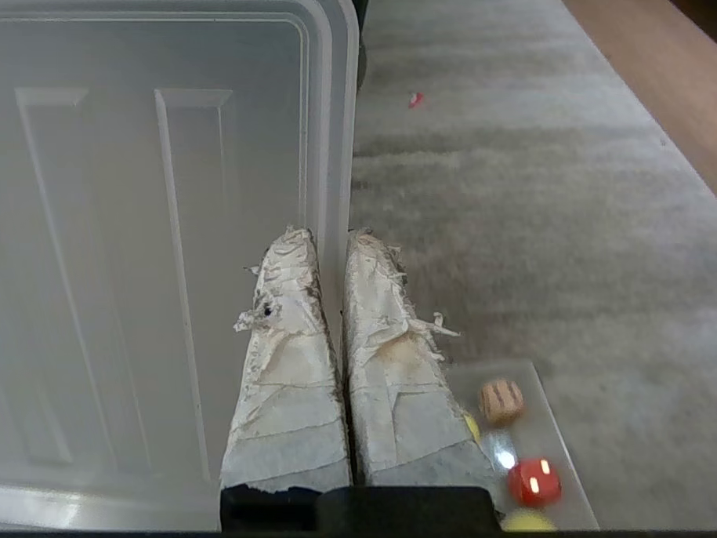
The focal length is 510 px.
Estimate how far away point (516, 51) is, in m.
1.332
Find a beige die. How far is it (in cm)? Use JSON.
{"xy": [501, 401], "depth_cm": 69.0}
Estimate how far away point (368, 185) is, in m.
1.039
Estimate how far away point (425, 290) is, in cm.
87.2
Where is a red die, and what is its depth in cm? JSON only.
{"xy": [534, 482], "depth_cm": 62.7}
